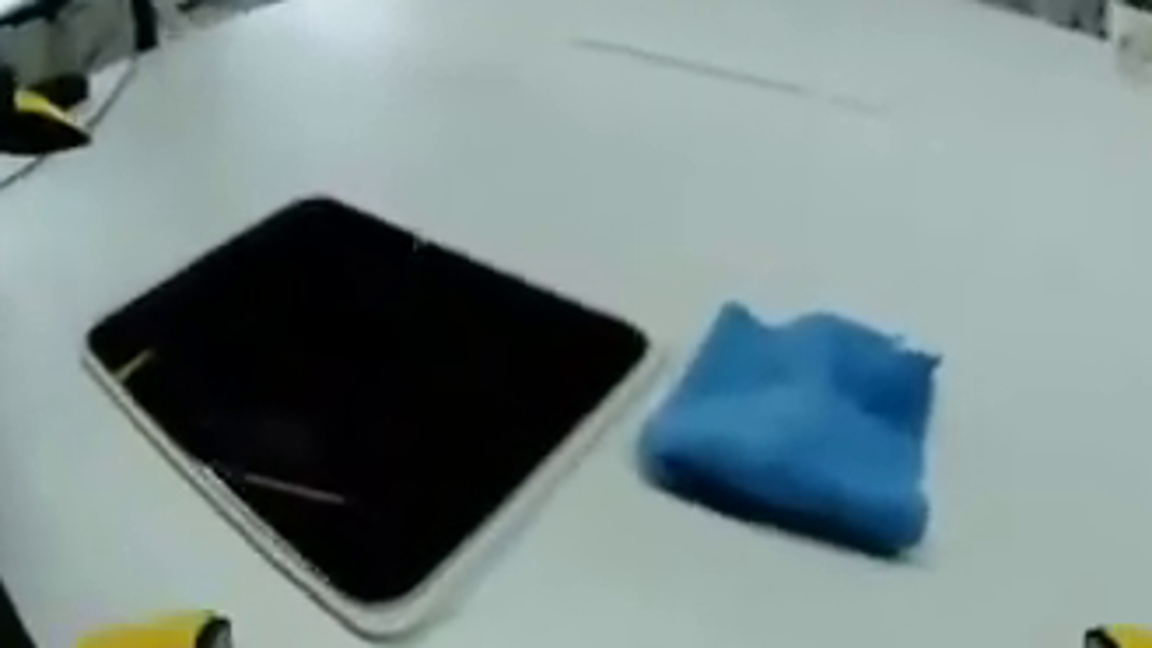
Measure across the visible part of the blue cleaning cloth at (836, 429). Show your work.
Actual size: about 9.3 cm
Endpoints: (676, 386), (923, 453)
Size in pixels = sqrt((923 - 676)^2 + (453 - 386)^2) = 256 px
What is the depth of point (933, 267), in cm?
35.4
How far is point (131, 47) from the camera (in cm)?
102.6
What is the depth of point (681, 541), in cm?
22.4
